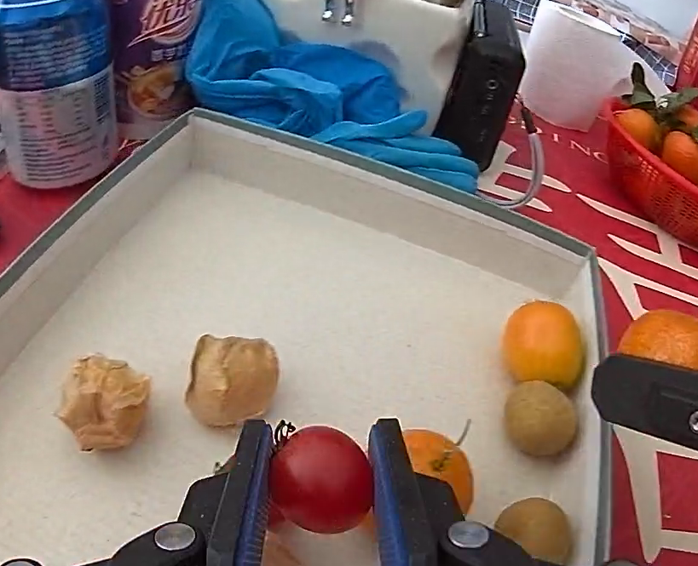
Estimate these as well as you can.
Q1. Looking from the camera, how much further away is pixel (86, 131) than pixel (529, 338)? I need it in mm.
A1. 38 mm

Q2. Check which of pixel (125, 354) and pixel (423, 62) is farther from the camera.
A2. pixel (423, 62)

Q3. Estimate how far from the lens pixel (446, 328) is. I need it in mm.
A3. 214 mm

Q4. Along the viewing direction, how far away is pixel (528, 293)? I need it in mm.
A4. 243 mm

